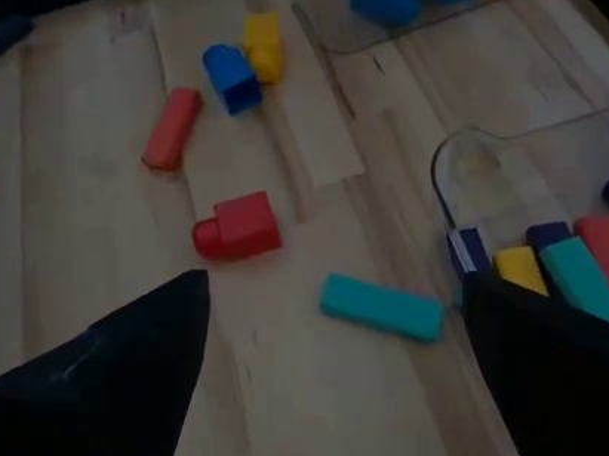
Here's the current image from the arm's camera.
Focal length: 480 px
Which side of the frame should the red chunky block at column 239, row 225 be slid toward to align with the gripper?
right
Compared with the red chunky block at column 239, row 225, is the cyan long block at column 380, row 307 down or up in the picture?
down
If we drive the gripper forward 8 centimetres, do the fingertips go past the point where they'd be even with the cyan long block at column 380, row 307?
no
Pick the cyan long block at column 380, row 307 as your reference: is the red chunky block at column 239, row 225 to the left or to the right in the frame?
left
